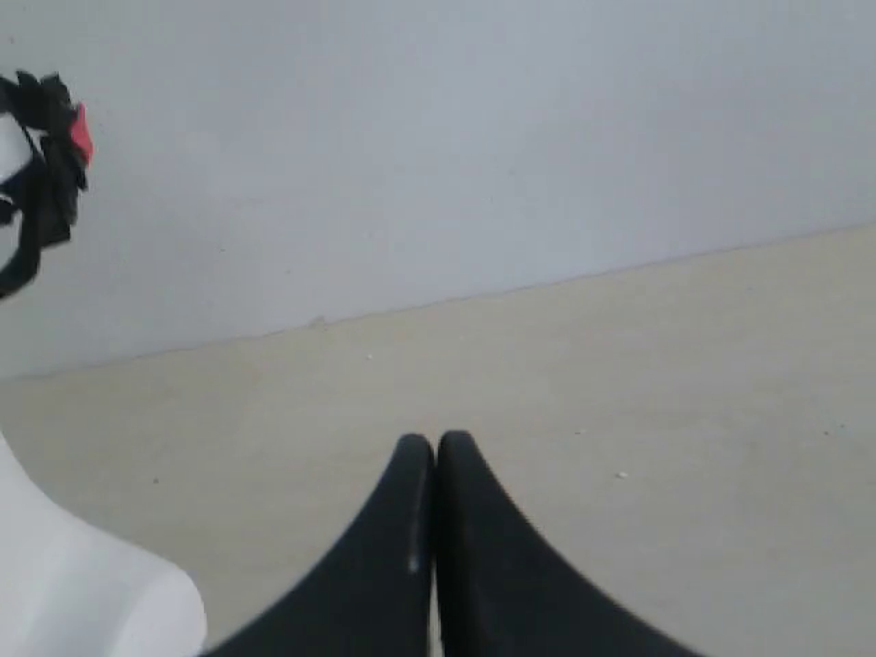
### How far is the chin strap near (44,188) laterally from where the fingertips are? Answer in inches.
For the chin strap near (44,188): 6.1 in to the left.

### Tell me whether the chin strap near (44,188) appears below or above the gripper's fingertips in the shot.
The chin strap near (44,188) appears above the gripper's fingertips in the shot.

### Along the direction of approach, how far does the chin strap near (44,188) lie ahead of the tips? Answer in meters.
I'd say 0.173 m.

